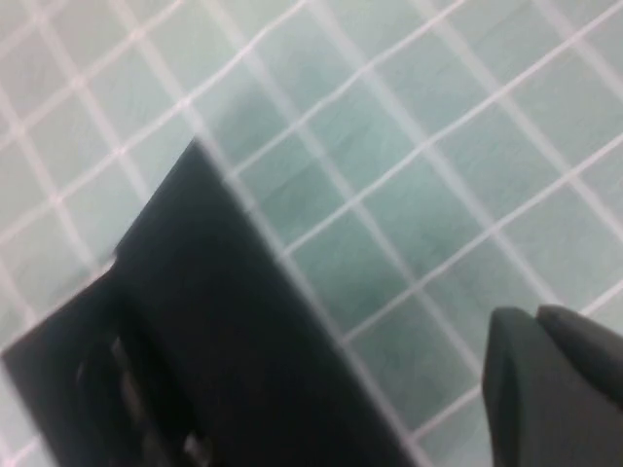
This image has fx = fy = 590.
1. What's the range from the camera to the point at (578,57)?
28.1 cm
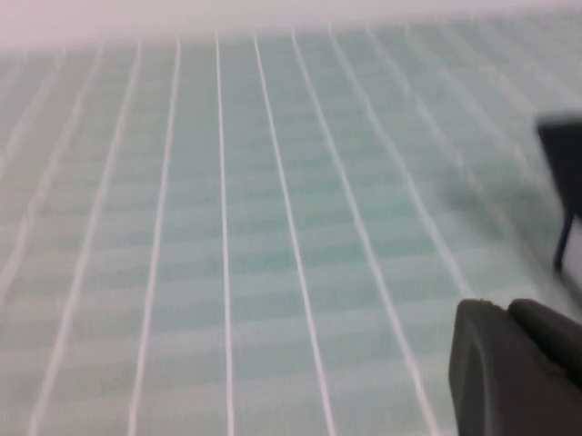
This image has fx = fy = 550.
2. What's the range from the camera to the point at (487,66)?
60.9 cm
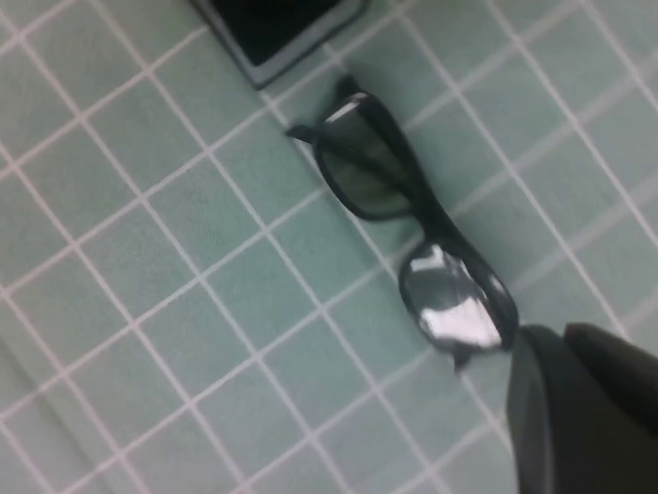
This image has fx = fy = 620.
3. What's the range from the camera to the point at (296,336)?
31.8 cm
